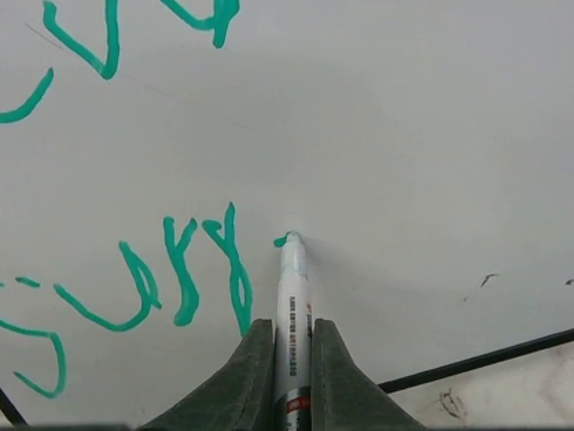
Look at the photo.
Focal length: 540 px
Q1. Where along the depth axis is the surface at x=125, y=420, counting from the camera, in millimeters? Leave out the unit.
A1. 220

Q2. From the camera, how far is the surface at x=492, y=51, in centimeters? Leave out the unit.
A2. 16.6

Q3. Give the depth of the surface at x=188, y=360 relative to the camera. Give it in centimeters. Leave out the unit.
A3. 21.0

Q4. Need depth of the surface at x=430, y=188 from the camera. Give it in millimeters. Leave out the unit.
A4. 182

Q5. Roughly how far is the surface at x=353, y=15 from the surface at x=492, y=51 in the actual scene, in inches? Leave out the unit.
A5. 1.7

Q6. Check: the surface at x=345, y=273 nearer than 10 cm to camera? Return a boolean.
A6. False

